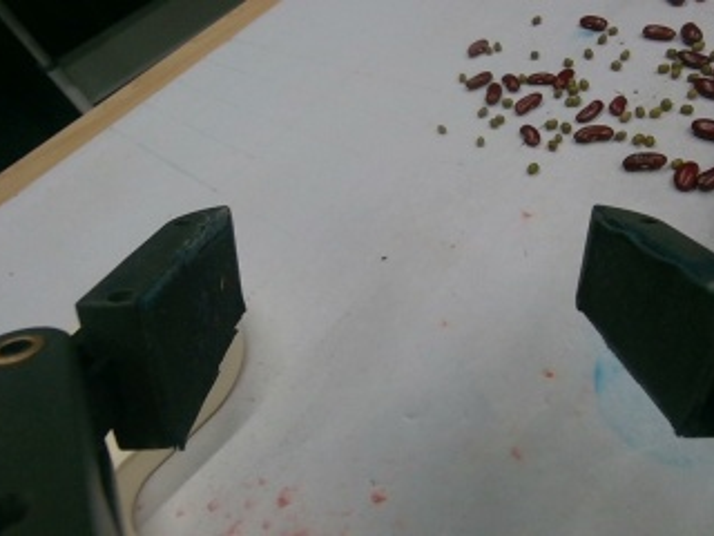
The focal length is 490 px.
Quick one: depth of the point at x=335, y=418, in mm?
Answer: 173 millimeters
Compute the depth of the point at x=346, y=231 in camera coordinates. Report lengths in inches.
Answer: 9.0 inches
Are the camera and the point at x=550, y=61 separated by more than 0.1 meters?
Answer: yes
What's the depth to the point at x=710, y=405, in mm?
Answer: 75 millimeters
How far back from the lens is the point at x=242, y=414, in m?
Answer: 0.186 meters
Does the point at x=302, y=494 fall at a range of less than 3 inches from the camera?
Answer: no
